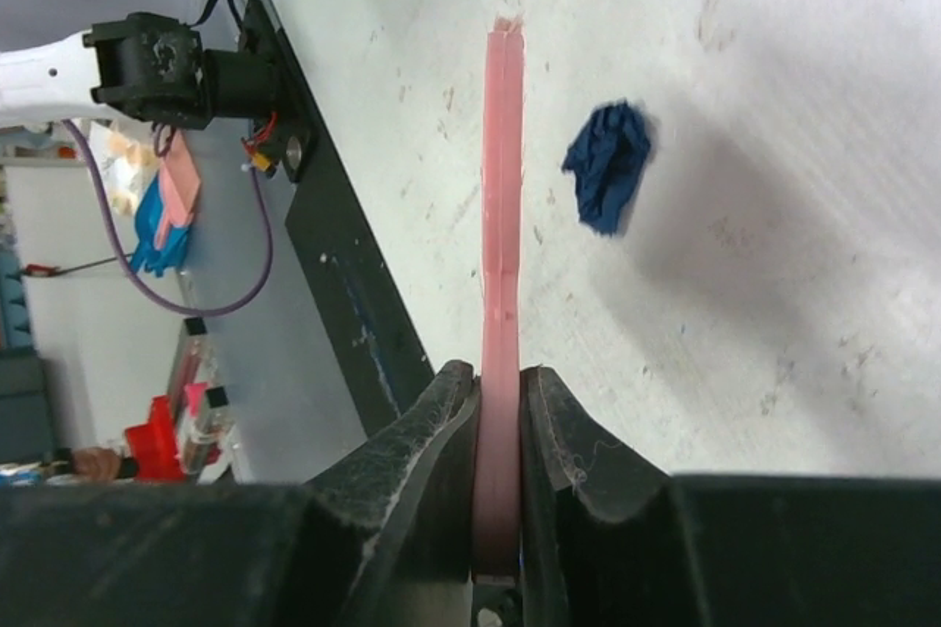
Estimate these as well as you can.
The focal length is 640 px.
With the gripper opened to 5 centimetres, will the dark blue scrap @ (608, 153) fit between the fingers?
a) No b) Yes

b

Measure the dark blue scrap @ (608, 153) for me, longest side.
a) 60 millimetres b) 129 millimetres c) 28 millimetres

a

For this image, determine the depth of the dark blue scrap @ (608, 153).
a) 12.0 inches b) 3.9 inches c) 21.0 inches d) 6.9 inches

a

